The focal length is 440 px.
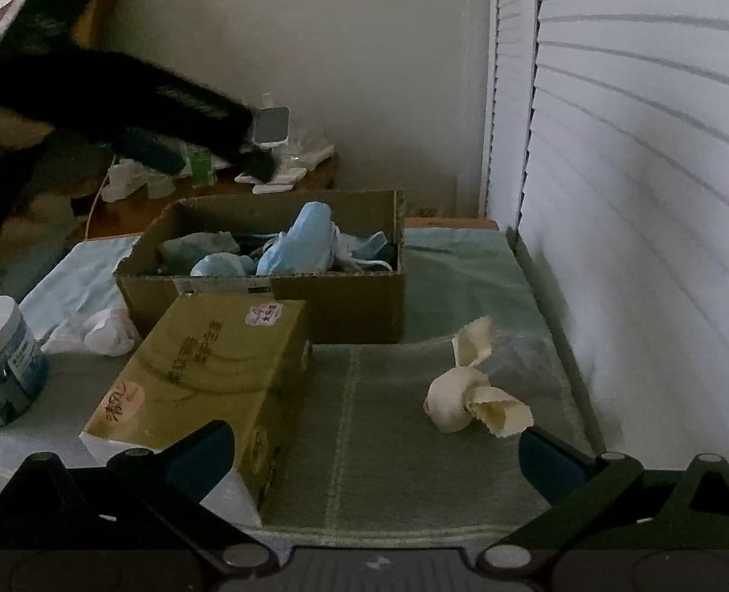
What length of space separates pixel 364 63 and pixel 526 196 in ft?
1.96

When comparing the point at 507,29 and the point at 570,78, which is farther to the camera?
the point at 507,29

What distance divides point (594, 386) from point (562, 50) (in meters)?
0.28

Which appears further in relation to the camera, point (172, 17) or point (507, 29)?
point (172, 17)

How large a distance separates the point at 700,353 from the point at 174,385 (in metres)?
0.26

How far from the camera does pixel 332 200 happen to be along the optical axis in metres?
0.41

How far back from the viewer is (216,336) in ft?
0.82

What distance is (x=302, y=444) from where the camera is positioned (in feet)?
0.84

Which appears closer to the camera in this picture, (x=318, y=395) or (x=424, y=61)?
(x=318, y=395)

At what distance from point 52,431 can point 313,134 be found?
2.761 feet

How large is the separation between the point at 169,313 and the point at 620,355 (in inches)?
11.41

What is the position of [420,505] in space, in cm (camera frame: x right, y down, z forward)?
(2.9, 11.1, 21.6)

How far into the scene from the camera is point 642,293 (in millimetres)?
215

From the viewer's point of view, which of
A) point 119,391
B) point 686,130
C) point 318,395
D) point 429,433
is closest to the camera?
point 686,130

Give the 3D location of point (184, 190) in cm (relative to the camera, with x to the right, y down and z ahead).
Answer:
(-36.2, -21.6, 82.9)

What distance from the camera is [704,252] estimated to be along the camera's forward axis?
0.15 meters

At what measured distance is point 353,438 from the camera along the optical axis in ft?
0.84

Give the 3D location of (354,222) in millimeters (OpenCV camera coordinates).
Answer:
(-10, -69, 415)

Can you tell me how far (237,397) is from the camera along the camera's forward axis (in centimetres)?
21.1

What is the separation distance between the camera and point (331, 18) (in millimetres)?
823

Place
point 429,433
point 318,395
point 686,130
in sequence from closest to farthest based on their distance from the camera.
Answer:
point 686,130 → point 429,433 → point 318,395

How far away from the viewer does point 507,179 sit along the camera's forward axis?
2.417 ft

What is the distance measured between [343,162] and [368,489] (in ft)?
2.90
